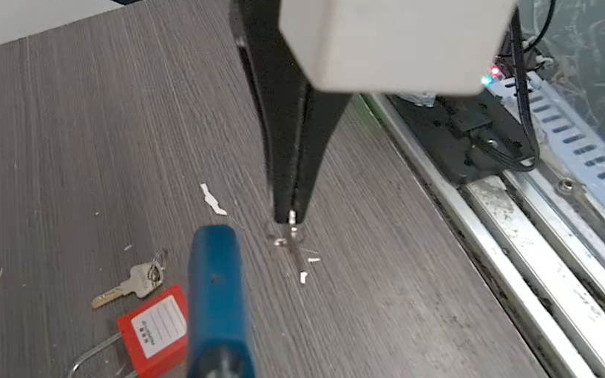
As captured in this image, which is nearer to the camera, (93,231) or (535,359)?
(535,359)

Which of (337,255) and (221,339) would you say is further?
(337,255)

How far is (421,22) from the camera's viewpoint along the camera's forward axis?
0.07 m

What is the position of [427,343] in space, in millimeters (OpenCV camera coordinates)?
(73, 87, 328)

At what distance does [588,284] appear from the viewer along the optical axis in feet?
1.16

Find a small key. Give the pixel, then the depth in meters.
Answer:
(145, 279), 0.344 meters

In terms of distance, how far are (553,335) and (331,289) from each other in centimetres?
13.1

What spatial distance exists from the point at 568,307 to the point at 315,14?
0.32 meters

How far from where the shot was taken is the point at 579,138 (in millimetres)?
411

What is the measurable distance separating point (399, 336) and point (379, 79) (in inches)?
10.77

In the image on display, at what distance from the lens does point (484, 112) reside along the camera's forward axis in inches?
16.33

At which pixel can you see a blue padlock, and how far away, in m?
(215, 297), 0.098 m

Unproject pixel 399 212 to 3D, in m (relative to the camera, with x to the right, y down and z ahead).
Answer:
(0.067, 0.014, 0.380)

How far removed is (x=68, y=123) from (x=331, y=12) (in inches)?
16.79

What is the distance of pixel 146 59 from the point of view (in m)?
0.48

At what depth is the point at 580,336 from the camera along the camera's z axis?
0.33 m

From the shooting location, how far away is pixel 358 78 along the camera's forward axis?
7.9 centimetres

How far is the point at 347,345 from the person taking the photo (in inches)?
12.82

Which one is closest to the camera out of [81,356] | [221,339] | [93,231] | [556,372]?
[221,339]
